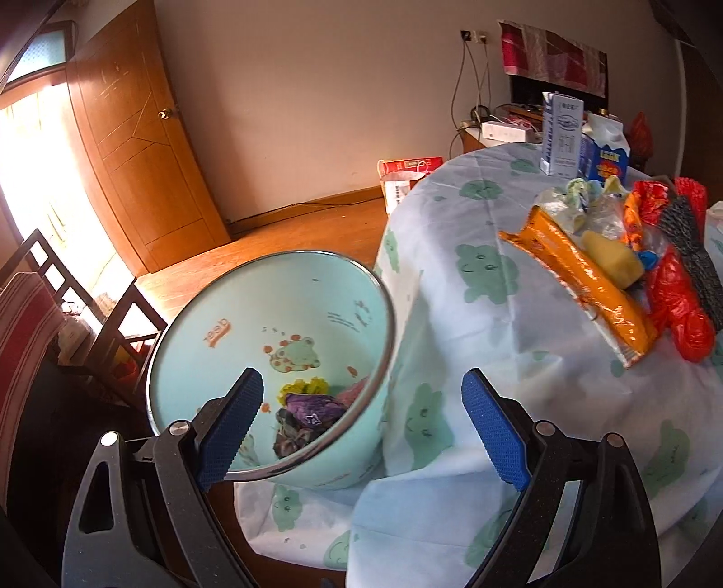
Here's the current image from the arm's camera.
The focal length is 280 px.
I'm trying to figure out if the orange wrapper at (583, 290) or the pale green bin at (271, 362) is closer to the camera. Which?
Answer: orange wrapper
how far is it the pale green bin at (271, 362) to the orange wrapper at (583, 290)
Give it in inches. No need to be exact.
Answer: 14
Give me the depth of the purple wrapper at (312, 407). Give it in inches. No need to be exact.
Answer: 13
Which is nearer in depth, the spot at pixel (276, 154) or the spot at pixel (350, 357)?
Answer: spot at pixel (350, 357)
Depth of the spot at pixel (412, 453) from the viewer? Give it in inches. No need to be exact.
Answer: 7
depth check: the spot at pixel (361, 144) beyond the spot at pixel (557, 348)?
Answer: yes
